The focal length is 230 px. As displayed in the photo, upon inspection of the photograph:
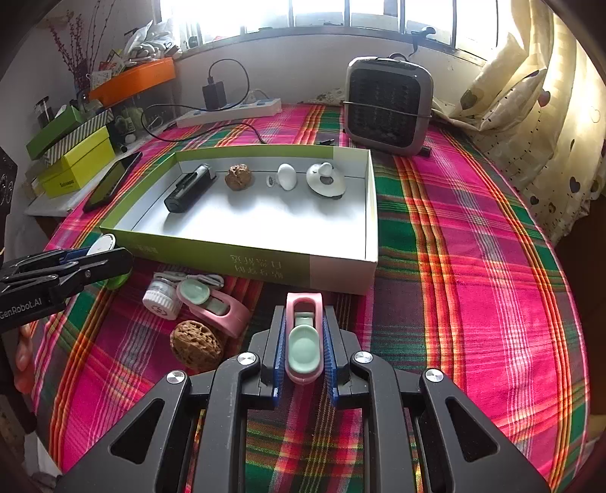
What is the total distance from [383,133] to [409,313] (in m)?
0.235

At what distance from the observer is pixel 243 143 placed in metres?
0.320

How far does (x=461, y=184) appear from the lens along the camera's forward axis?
0.239 meters

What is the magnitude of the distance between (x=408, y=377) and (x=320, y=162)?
0.216 meters

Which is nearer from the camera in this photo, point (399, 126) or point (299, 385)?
point (299, 385)

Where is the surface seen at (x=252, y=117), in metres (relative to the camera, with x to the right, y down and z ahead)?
(-0.103, -0.291, 0.429)

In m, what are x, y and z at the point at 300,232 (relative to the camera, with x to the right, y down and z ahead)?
(-0.001, -0.018, 0.188)

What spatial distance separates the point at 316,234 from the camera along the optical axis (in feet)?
0.608

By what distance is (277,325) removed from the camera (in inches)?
3.99

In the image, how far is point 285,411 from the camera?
0.343ft

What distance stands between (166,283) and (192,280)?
21 mm

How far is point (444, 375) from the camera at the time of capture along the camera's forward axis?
6.3cm

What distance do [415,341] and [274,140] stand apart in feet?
1.048

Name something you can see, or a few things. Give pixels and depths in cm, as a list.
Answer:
- white disc (326, 182): 20.5 cm
- grey heater (388, 106): 23.4 cm
- green-walled box (227, 258): 14.4 cm
- pink clip (304, 303): 11.7 cm
- small white jar (161, 300): 12.7 cm
- white knob (287, 176): 21.2 cm

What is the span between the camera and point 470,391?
0.316ft

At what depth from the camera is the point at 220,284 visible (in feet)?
0.493

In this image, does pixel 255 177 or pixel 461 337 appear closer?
pixel 461 337

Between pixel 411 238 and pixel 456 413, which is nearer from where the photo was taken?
pixel 456 413
